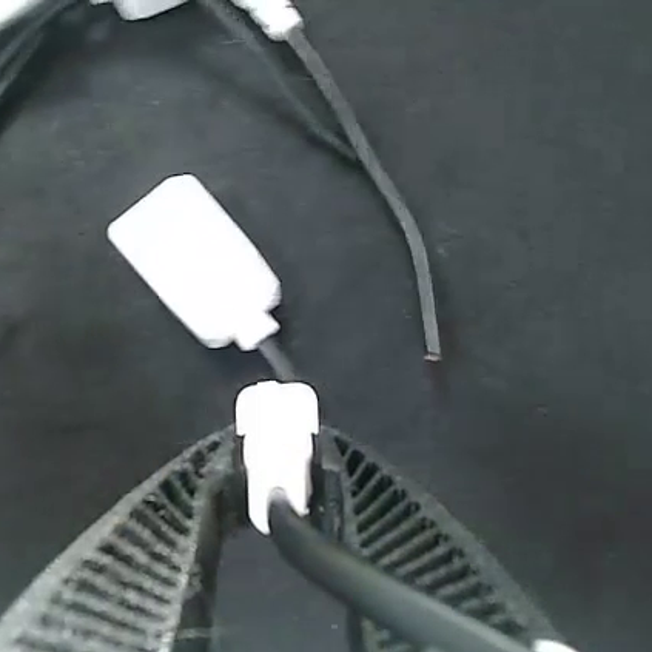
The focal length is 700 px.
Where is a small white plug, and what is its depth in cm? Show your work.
Location: (179, 238)
Edge pixels: (144, 198), (263, 338)
Apparent size = sqrt((263 - 144)^2 + (338 - 198)^2) = 184 px
Physical size: about 5.7 cm
Depth = focal length * physical size / apparent size = 700 * 5.7 / 184 = 21.7 cm
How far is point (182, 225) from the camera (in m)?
0.215
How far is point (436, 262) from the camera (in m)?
0.234
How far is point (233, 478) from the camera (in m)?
0.119
